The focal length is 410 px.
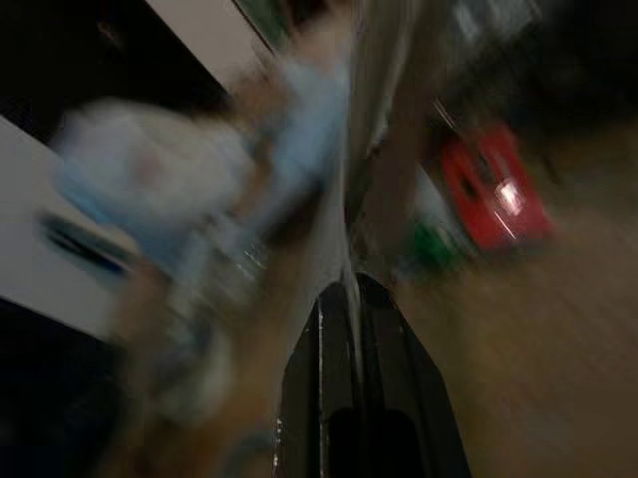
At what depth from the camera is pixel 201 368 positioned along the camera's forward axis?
11.32 inches

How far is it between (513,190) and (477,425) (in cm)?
11.7

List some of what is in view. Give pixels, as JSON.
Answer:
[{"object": "bag", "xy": [348, 188]}]

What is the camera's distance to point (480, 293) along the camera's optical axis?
198mm

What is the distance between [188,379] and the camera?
0.953 feet

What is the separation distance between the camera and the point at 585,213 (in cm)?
18.9

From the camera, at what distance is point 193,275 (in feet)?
1.00

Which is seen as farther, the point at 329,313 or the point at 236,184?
the point at 236,184

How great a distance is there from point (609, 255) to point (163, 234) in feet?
0.93

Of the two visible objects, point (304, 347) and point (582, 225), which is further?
point (582, 225)

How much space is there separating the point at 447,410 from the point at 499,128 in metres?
0.20

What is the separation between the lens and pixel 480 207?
21.7 centimetres

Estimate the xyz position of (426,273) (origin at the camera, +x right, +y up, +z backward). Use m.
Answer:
(0.056, -0.022, -0.219)

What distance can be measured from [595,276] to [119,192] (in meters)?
0.29

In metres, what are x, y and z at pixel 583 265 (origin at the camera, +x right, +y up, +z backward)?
(0.114, -0.014, -0.178)

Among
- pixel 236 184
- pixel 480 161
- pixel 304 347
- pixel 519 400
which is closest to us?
pixel 304 347

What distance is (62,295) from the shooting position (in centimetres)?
79.4

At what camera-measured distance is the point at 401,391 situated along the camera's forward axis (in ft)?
0.23
